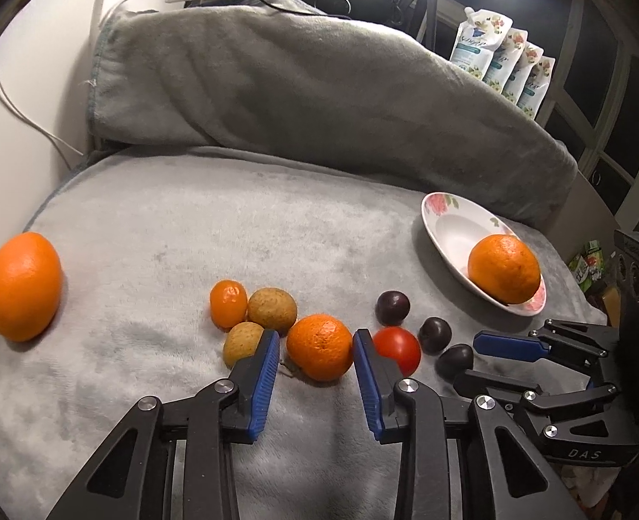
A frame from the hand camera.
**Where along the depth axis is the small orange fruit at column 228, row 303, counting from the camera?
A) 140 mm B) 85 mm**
A

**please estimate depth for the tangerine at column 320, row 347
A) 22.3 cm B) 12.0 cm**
B

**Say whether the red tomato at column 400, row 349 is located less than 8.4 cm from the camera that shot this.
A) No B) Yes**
A

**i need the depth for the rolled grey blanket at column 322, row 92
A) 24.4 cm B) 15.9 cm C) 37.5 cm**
A

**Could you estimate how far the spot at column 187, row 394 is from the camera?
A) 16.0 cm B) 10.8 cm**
B

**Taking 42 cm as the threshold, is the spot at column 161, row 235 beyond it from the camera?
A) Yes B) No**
B

